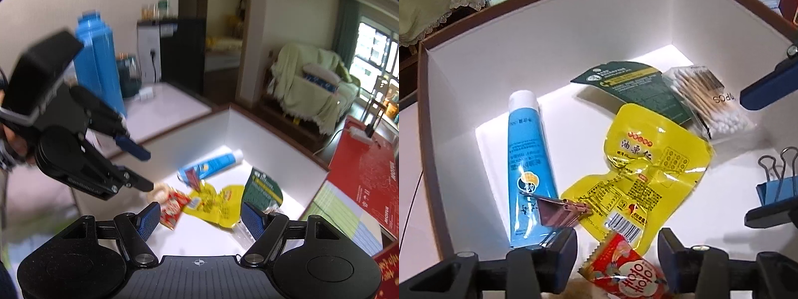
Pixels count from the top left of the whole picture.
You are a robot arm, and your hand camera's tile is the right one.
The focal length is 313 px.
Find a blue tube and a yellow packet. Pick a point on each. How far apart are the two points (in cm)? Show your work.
Blue tube: pixel (530, 160), depth ≈ 24.9 cm
Yellow packet: pixel (645, 169), depth ≈ 23.3 cm
Difference in the image plane ≈ 9.2 cm
Depth difference = 24.9 - 23.3 = 1.6 cm
Straight-line distance = sqrt(difference in the image plane^2 + depth difference^2) = sqrt(9.2^2 + 1.6^2) = 9.3 cm
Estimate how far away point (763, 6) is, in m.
0.194
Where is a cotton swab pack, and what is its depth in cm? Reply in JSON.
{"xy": [712, 102], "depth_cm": 25.1}
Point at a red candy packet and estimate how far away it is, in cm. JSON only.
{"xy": [630, 279], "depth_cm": 19.6}
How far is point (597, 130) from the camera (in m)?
0.283
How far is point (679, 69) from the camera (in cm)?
27.1
